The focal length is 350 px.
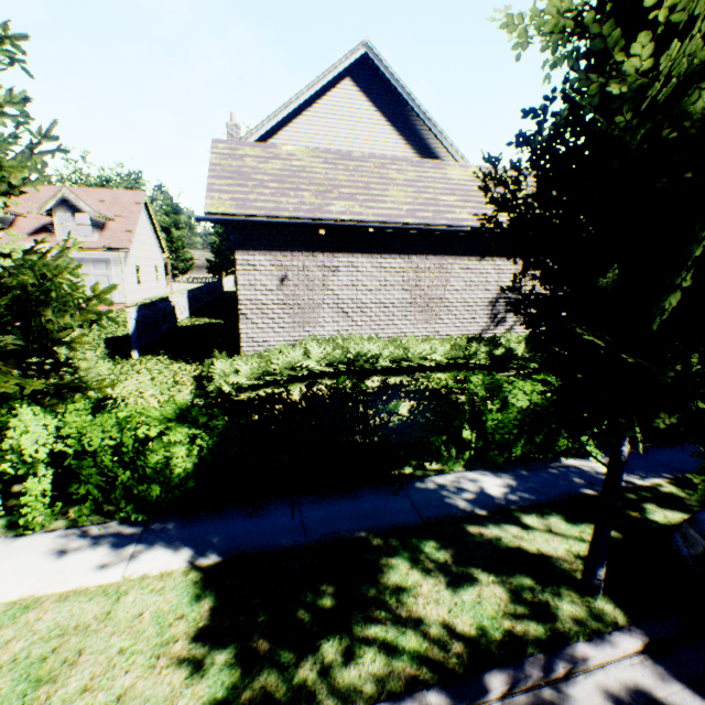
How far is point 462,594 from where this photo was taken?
13.4ft

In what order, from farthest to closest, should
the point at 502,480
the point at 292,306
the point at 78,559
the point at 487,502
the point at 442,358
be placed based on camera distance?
the point at 442,358 > the point at 292,306 > the point at 502,480 > the point at 487,502 > the point at 78,559

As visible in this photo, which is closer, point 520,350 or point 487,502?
point 487,502

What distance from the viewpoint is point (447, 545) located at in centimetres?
482

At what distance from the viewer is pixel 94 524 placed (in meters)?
5.13

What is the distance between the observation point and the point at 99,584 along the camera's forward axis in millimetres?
4168

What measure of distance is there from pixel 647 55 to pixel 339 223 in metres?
6.82

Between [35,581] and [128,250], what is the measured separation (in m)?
22.9

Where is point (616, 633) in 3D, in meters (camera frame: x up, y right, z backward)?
(-2.93, 2.75, -3.67)

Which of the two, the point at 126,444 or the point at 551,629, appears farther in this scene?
the point at 126,444

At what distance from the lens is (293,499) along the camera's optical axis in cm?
576

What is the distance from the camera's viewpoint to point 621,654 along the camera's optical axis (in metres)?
3.55

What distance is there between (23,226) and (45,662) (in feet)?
91.7

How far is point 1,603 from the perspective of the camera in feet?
12.8

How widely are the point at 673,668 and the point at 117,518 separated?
688 cm

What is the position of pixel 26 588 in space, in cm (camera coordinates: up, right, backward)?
(-275, -379, -410)

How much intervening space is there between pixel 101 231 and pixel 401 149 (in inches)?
784

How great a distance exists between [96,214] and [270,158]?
18.1 meters

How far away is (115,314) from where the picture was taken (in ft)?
61.4

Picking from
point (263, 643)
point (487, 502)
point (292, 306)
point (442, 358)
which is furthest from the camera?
point (442, 358)

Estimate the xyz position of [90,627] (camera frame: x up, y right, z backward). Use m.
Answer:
(-2.86, -2.72, -3.66)

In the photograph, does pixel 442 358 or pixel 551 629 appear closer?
pixel 551 629

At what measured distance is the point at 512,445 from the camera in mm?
6590
